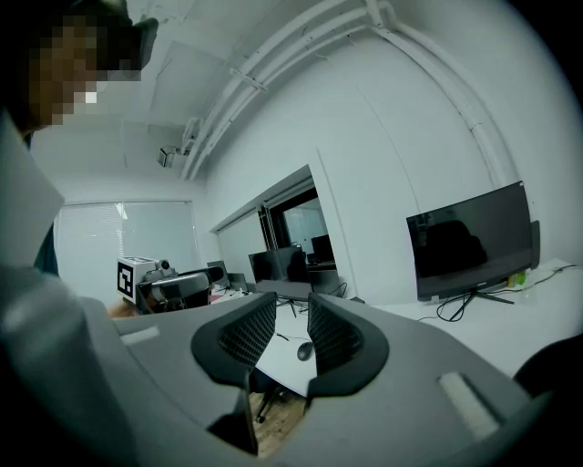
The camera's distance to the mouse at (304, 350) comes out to 461 mm.
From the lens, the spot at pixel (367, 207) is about 759 mm away.
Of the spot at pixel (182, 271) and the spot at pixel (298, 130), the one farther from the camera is the spot at pixel (182, 271).
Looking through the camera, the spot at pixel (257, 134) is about 1322 mm away.
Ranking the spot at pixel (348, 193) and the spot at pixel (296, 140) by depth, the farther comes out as the spot at pixel (296, 140).
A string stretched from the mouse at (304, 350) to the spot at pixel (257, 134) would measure 1828 mm.
